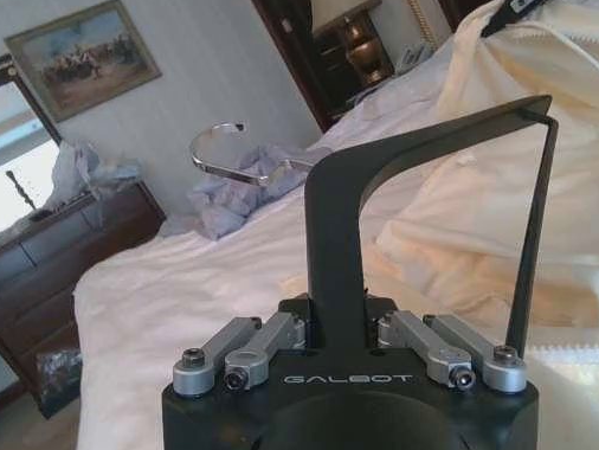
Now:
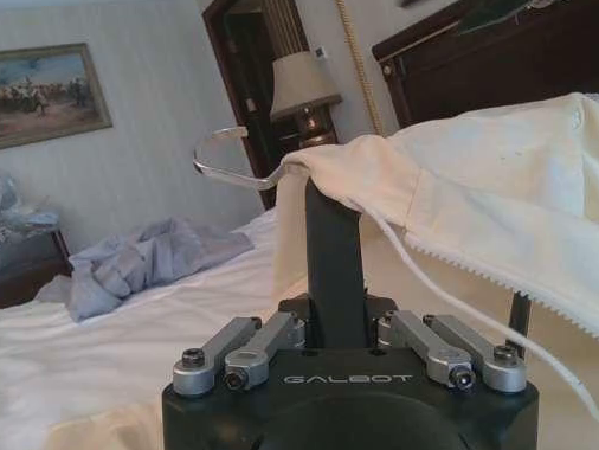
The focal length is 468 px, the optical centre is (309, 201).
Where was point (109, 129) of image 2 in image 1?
[160, 78]
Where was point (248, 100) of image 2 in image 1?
[283, 21]
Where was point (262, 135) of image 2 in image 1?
[304, 56]
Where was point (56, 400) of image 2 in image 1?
[252, 281]
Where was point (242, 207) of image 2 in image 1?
[297, 130]
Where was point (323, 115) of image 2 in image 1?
[364, 22]
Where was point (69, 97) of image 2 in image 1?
[117, 55]
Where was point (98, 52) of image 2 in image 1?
[132, 4]
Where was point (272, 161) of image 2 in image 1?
[318, 78]
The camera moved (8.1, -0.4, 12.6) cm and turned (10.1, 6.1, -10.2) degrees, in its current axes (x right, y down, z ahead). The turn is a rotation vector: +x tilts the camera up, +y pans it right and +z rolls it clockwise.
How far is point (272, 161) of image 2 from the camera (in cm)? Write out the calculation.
Match in image 1: (318, 78)
Lens distortion: small
Without the rotation = (318, 78) rotated by (-10.1, -6.1, 10.2) degrees = (283, 162)
Disparity in x = 283 − 272 = 11 px
Pixels from centre = 283 − 309 = -26 px
Depth = (focal length × move right − pixels from centre × move ahead) / disparity = (468 × 8.1 − (-26) × 12.6) / 11 = (3790.8 − (-327.6)) / 11 = 4118.4 / 11 = 374.4 cm
